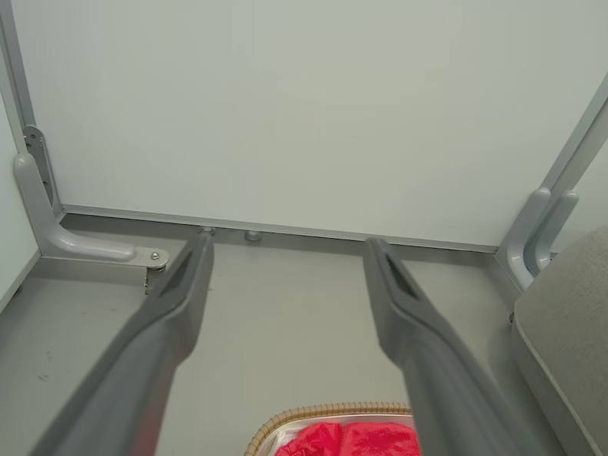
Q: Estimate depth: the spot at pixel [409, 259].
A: 96.9 cm.
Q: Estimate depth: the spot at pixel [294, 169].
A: 78.2 cm.
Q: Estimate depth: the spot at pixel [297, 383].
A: 64.0 cm.
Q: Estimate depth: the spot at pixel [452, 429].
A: 6.6 cm.
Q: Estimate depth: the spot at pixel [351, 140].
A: 75.7 cm.
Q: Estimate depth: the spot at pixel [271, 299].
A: 79.7 cm.
